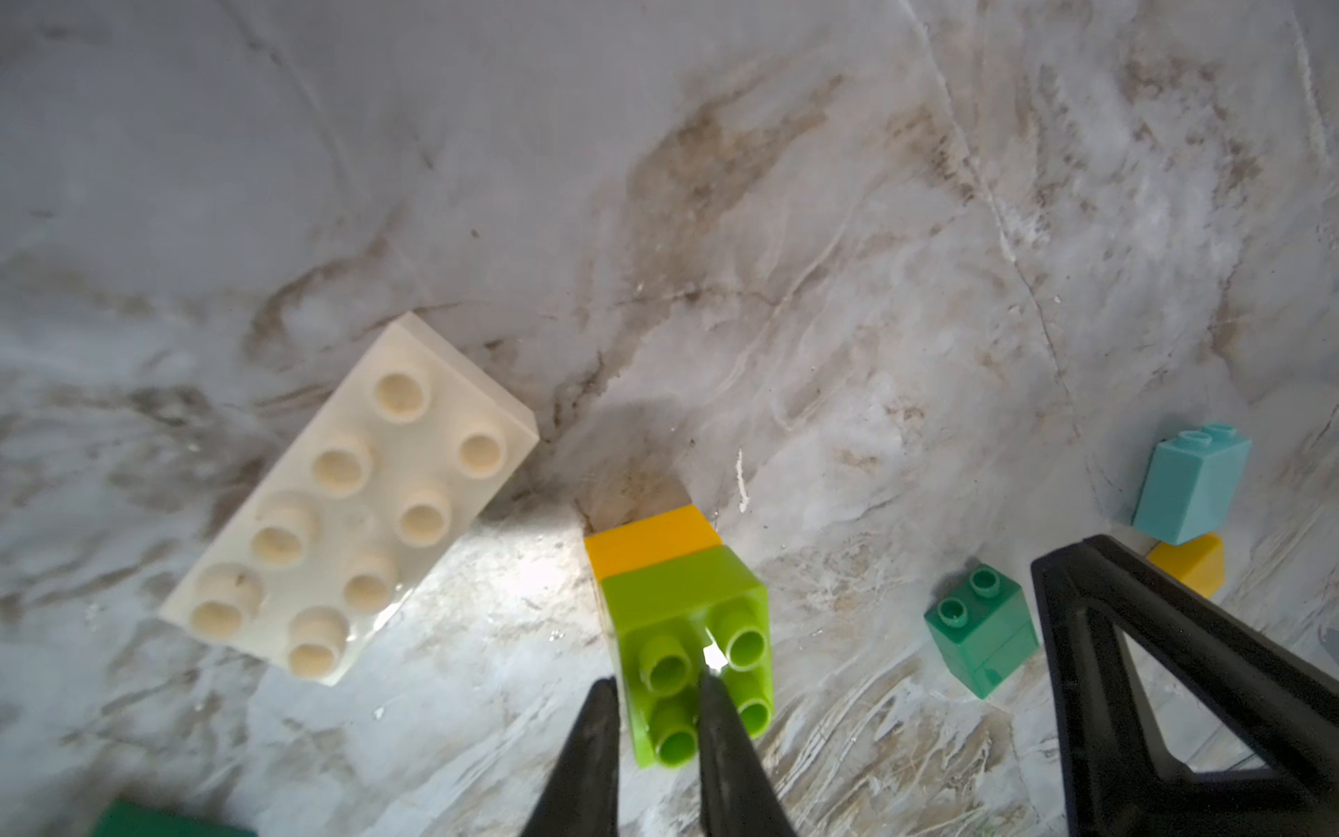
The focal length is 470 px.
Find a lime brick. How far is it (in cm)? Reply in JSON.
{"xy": [688, 622], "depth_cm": 9.1}
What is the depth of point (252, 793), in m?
0.115
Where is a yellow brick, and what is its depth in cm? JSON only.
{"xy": [653, 538], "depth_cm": 11.5}
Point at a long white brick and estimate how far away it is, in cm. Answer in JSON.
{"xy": [346, 507], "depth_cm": 8.4}
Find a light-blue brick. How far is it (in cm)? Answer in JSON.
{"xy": [1190, 483], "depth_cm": 18.8}
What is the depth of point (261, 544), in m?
0.081
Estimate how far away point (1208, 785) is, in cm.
12.2
